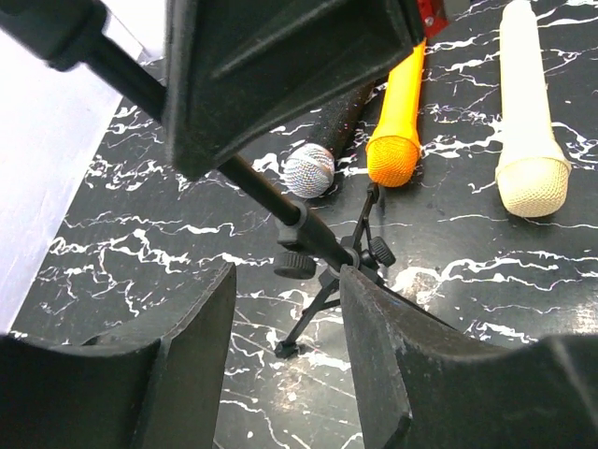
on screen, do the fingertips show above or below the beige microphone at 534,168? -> Below.
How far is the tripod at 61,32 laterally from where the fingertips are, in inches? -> Left by 2.0 inches.
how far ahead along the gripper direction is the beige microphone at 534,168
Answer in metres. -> 0.122 metres.
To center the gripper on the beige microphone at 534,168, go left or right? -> Right.
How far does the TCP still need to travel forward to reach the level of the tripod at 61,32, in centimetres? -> 0.7 centimetres.
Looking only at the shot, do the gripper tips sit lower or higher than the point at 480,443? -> Higher.
